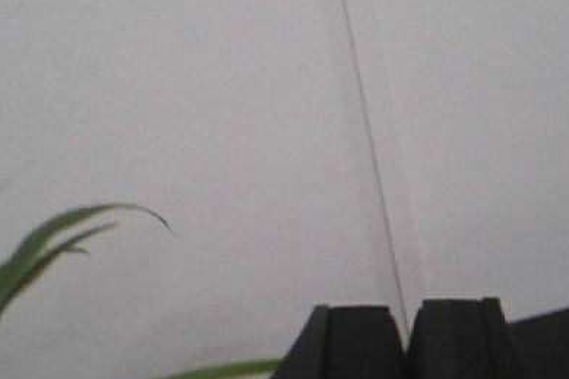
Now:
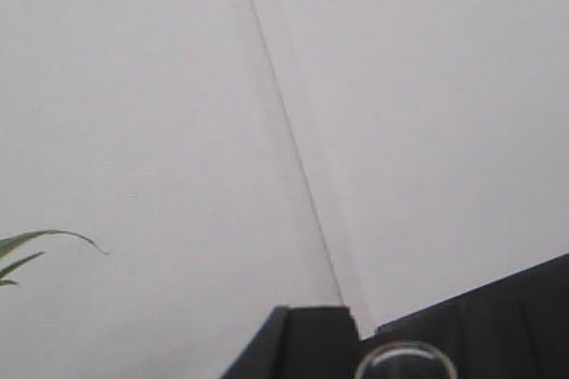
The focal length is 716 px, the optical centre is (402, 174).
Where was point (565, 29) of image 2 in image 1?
out of view
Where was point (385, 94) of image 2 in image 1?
[469, 100]
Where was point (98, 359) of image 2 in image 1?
[157, 339]
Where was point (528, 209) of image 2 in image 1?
out of view
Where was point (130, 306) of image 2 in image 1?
[194, 289]
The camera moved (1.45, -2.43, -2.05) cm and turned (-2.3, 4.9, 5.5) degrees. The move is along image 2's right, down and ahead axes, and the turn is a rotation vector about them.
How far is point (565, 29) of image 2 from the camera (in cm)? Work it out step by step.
In image 1: out of view, so can't triangulate
Depth by eye ≈ 80.6 cm
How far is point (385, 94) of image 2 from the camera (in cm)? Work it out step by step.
In image 1: (469, 100)
Lens distortion: small
With the camera's turn undone = (469, 100) rotated by (2.3, -4.9, -5.5) degrees = (399, 68)
Parallax in y = 68 - 94 = -26 px
Pixels from centre = 68 - 174 = -106 px
Depth = (focal length × move down - pixels from centre × move ahead) / parallax = (716 × (-2.43) - (-106) × (-2.05)) / (-26) = (-1739.88 - 217.3) / (-26) = -1957.18 / (-26) = 75.3 cm
